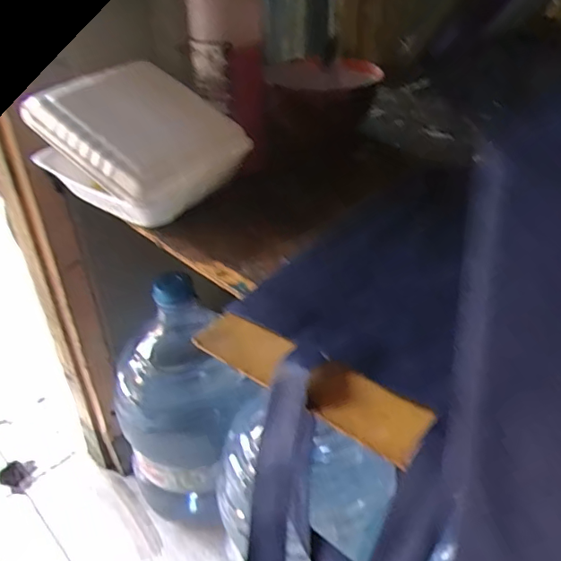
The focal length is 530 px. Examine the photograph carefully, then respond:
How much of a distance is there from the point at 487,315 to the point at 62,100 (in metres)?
0.49

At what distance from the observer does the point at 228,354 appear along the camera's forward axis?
39.8 cm

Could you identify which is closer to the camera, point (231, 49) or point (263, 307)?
point (263, 307)

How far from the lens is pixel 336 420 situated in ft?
1.13

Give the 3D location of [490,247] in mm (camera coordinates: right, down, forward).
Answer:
(84, -13, 212)

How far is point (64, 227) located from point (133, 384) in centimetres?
26.1

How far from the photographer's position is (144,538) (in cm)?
96.1

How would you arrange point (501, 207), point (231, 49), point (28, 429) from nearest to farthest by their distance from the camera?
point (501, 207) → point (231, 49) → point (28, 429)

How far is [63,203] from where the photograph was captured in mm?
716

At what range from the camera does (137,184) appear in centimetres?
51.0

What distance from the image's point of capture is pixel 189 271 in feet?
2.61

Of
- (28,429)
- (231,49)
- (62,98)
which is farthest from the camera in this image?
(28,429)

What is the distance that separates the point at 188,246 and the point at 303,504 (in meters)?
0.25

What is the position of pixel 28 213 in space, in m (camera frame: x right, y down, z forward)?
(-0.354, -0.094, 0.745)

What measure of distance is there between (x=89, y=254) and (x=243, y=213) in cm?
31.1

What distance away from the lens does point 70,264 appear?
2.608ft

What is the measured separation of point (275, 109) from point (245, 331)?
1.292 ft

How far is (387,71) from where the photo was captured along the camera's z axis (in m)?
1.01

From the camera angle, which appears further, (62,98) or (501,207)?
(62,98)

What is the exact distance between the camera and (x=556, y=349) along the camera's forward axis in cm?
17.9

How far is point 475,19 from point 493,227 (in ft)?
3.11

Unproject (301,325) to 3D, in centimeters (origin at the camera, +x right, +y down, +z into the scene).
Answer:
(1.6, 3.5, 41.2)

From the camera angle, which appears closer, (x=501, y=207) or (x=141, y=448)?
(x=501, y=207)
